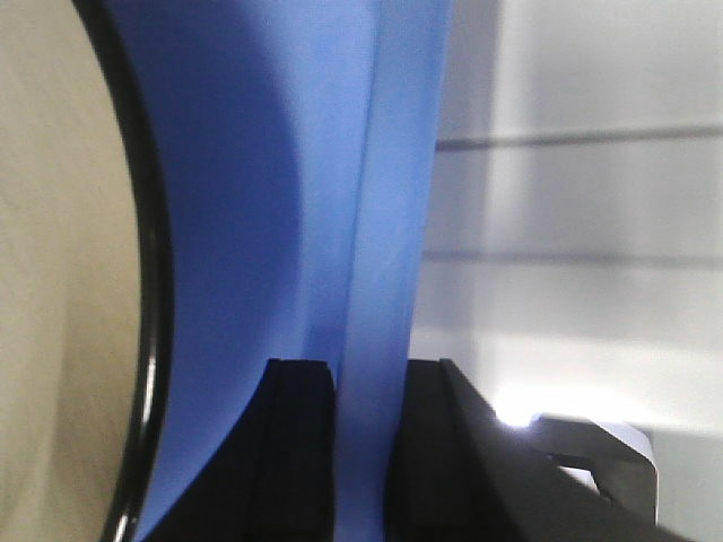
The spot at (257, 243) and the spot at (68, 54): which is further from the camera? Reply in plain English. From the camera's viewpoint, the farther of the spot at (257, 243) and the spot at (68, 54) is the spot at (257, 243).
The spot at (51, 134) and the spot at (481, 32): which is further from the camera? Reply in plain English. From the camera's viewpoint, the farther of the spot at (51, 134) and the spot at (481, 32) is the spot at (481, 32).
The spot at (463, 352) and the spot at (35, 261): which is further from the camera? Reply in plain English. From the camera's viewpoint, the farther of the spot at (463, 352) and the spot at (35, 261) is the spot at (463, 352).
